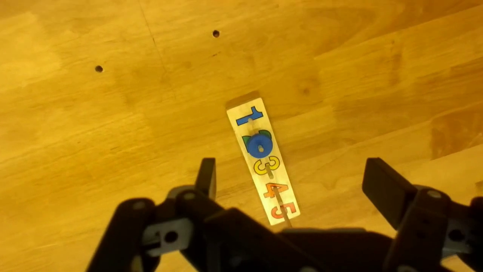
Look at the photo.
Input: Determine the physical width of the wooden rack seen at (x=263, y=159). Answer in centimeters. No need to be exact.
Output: 5 cm
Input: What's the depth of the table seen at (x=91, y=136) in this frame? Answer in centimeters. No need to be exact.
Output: 39 cm or so.
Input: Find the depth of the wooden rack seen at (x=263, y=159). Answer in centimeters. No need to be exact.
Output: 43 cm.
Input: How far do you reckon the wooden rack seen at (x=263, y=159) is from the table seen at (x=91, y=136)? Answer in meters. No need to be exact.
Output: Somewhere around 0.25 m.
